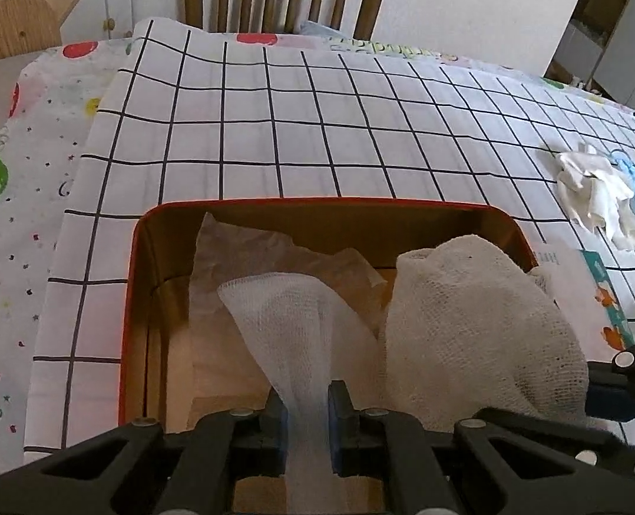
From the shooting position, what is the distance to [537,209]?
0.316 metres

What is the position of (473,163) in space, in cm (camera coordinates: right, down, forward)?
(12.6, -7.7, 33.5)

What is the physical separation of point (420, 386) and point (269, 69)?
0.321 metres

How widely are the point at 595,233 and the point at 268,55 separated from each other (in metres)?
0.332

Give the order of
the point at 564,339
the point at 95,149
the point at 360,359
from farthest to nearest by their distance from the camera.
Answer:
the point at 95,149
the point at 360,359
the point at 564,339

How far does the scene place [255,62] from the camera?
37.5cm

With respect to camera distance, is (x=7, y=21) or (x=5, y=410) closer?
(x=5, y=410)

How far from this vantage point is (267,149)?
302mm

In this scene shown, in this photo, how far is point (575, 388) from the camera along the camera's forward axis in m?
0.116

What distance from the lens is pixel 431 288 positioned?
145 millimetres

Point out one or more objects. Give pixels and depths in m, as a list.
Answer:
- red tin (131, 305): 0.147 m
- gauze cloth (295, 318): 0.145 m

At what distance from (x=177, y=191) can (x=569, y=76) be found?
114.82 inches

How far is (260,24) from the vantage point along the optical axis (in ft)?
3.099

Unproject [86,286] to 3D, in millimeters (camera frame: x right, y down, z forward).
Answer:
(-123, 14, 212)

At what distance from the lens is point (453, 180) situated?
317 mm

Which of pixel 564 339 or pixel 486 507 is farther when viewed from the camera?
pixel 564 339

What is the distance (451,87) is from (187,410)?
1.255 ft

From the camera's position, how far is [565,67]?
94.53 inches
